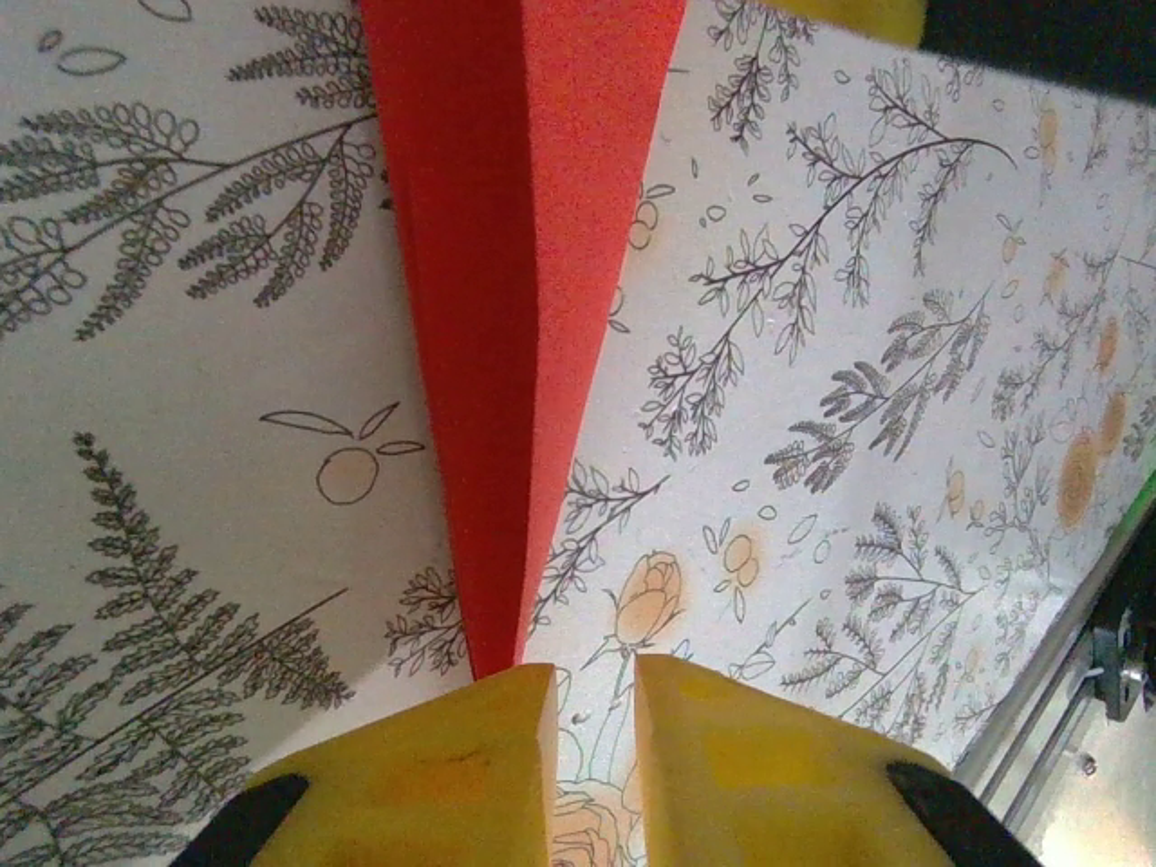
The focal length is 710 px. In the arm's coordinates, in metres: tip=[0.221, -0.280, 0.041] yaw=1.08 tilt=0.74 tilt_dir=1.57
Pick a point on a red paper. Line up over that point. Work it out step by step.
Red paper: pixel (519, 107)
Where the gripper would land: (514, 643)
Gap right in the image: about -0.002 m
Gap up in the image: about 0.077 m
Image right, in the arm's axes = (cos(yaw), sin(yaw)) = (cos(1.08), sin(1.08)) = (0.471, 0.882)
Image up, in the arm's axes = (-sin(yaw), cos(yaw)) = (-0.882, 0.471)
Move = gap right * image right + gap up * image up = -0.002 * (0.471, 0.882) + 0.077 * (-0.882, 0.471) = (-0.069, 0.035) m
Goal = tip + move = (0.221, -0.280) + (-0.069, 0.035) = (0.152, -0.245) m
Length of the move = sqrt((-0.069)^2 + 0.035^2) = 0.077 m
Lined up before the move (within 0.02 m)? 0.077 >= 0.02, so no
